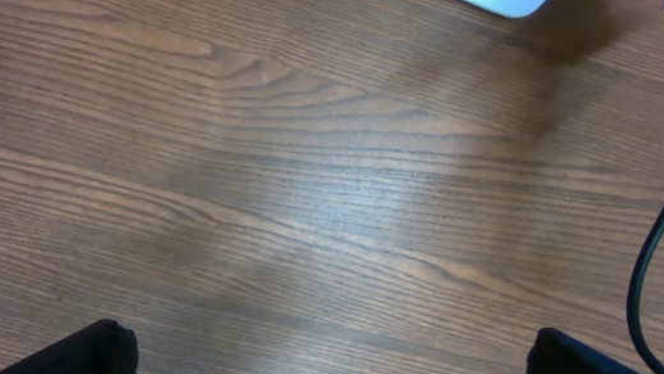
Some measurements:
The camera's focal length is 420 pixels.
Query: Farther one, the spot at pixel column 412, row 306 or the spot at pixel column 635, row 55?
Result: The spot at pixel column 635, row 55.
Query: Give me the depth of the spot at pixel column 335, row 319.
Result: 32.9 centimetres.
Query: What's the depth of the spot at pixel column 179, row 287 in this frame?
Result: 31.4 centimetres.
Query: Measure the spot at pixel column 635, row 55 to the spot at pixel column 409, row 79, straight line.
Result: 22.9 centimetres.
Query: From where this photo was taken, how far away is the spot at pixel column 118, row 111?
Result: 32.1 centimetres.
